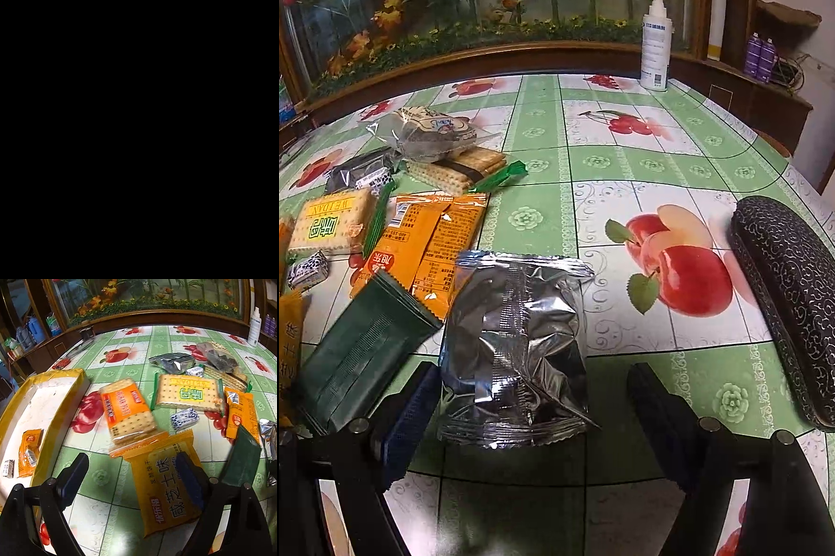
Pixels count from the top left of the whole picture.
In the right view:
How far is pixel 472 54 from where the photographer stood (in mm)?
828

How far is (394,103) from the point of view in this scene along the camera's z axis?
0.40 meters

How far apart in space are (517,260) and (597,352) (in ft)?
0.19

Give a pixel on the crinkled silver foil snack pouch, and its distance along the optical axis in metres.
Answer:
[517,346], 0.110 metres

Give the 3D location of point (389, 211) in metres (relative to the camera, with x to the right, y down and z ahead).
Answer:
(-0.116, -0.047, 0.175)

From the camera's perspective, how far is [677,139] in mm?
270

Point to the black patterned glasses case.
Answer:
(806, 308)

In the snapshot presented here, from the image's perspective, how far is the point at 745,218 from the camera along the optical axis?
5.82 inches

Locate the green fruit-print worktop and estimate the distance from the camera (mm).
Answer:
[621,170], 223 mm

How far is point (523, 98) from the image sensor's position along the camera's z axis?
1.125 feet

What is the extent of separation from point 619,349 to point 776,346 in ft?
0.32

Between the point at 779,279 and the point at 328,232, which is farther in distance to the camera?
the point at 328,232

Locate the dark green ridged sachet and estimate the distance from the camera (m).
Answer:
[365, 346], 0.117 m

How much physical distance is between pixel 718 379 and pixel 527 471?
97 millimetres

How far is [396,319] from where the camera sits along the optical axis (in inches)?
5.12

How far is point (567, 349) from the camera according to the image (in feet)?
0.37

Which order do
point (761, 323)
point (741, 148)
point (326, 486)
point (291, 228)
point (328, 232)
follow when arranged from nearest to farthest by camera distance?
point (326, 486)
point (761, 323)
point (328, 232)
point (291, 228)
point (741, 148)

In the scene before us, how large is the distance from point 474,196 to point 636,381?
15.0cm

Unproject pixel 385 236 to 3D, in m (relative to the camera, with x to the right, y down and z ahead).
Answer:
(-0.106, -0.027, 0.158)

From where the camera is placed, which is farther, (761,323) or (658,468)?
(761,323)

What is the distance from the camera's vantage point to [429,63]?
2.690 feet
